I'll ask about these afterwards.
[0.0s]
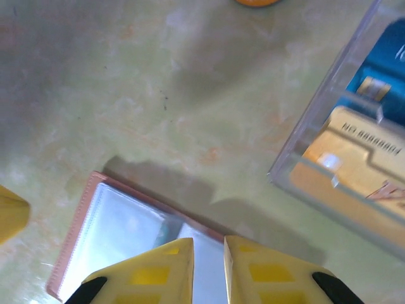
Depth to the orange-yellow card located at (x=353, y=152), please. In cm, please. 11.4 cm
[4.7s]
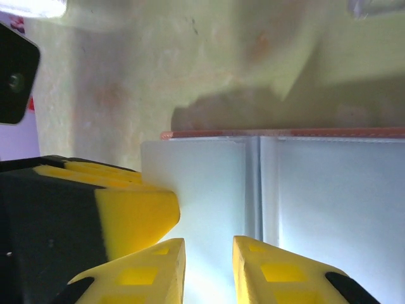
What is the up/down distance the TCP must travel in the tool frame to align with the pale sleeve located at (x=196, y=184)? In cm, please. Up 0.3 cm
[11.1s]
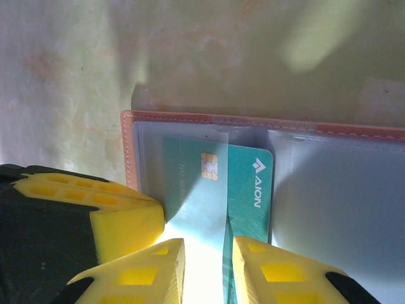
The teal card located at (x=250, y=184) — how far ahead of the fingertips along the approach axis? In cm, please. 1.1 cm
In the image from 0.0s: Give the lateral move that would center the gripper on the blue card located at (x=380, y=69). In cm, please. Right 7.3 cm
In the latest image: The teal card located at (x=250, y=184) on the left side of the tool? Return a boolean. False
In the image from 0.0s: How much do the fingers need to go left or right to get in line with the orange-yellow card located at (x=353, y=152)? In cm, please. Right 6.8 cm
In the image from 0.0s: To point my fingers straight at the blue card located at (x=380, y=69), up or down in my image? Up
